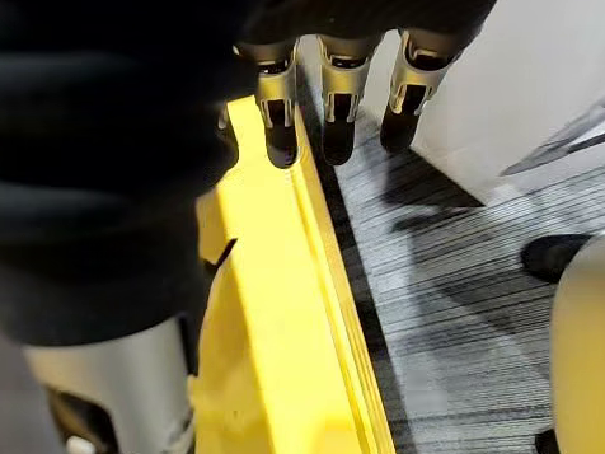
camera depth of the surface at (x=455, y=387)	58.2 centimeters
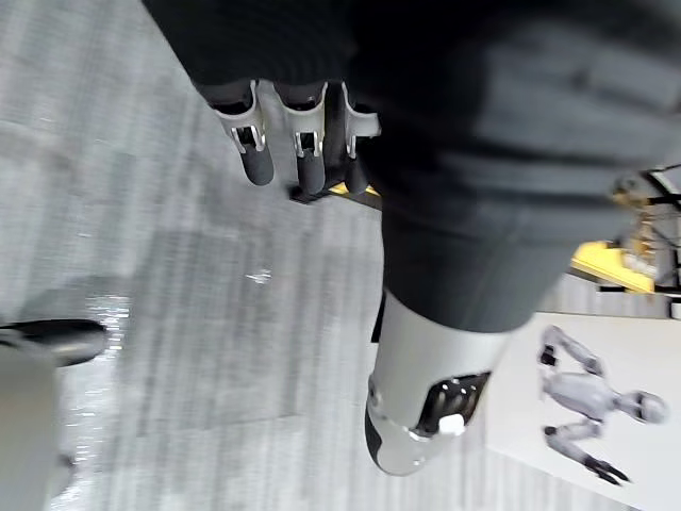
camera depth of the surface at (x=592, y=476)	79.7 centimeters
